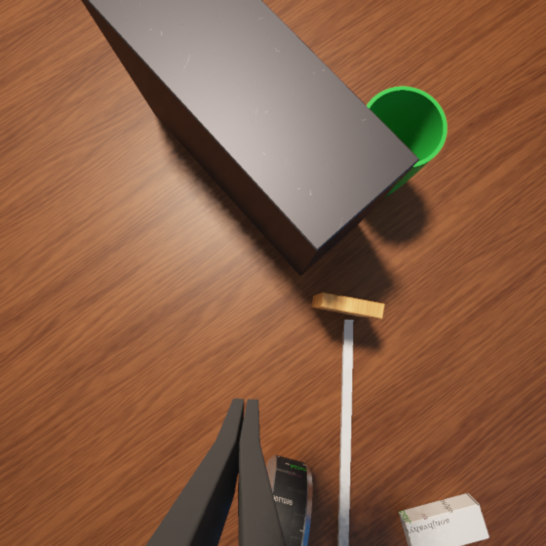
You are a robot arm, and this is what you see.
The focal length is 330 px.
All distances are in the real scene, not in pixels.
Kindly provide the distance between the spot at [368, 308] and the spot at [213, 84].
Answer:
Approximately 18.5 cm.
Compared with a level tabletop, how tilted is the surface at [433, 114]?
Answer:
Approximately 89°.
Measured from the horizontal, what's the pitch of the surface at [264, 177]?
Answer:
Approximately 0°.
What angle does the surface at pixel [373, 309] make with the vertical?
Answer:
Approximately 90°.
